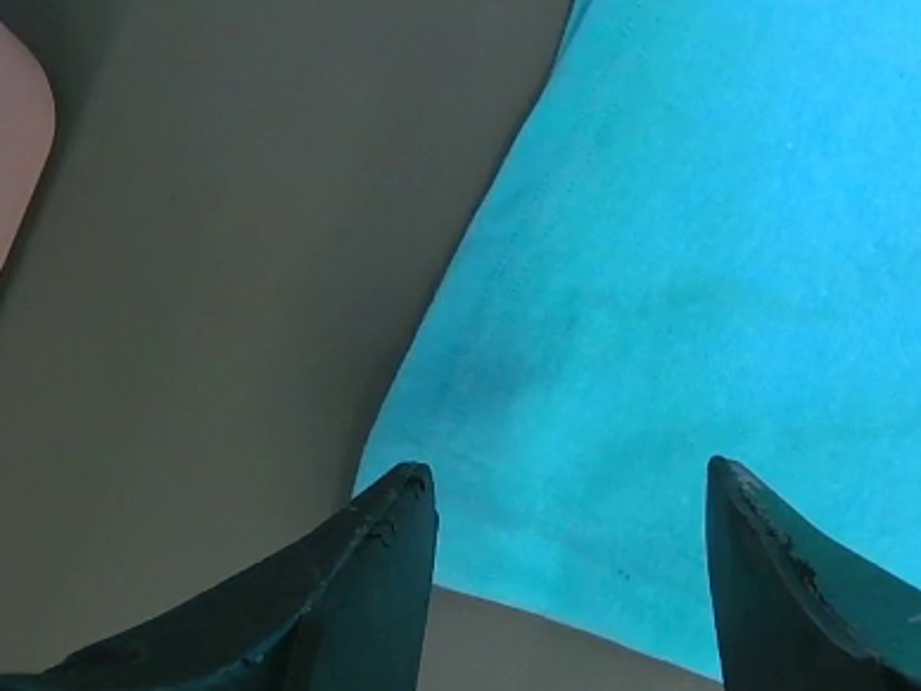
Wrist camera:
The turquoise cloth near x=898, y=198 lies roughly 140 millimetres from the fingertips.
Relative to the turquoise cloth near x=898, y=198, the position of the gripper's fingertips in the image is lower.
